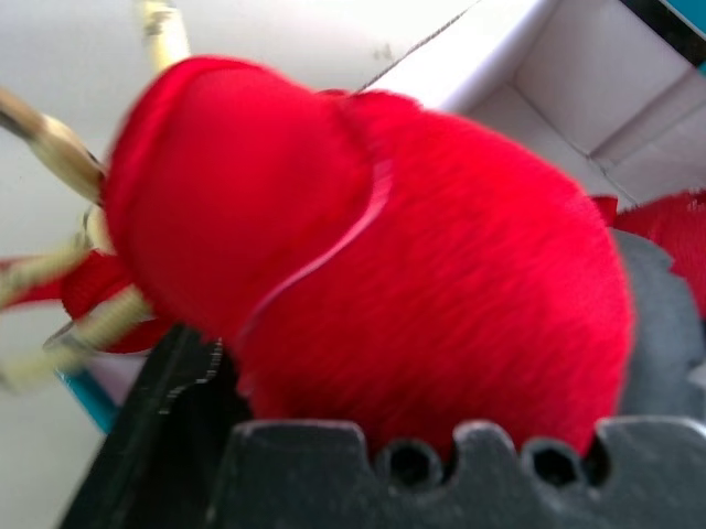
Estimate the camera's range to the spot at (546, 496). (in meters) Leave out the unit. 0.050
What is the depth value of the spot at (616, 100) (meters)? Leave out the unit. 0.169
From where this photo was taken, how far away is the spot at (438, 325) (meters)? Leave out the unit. 0.056
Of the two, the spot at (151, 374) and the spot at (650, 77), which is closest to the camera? spot at (151, 374)
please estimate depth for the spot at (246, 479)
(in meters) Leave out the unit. 0.052
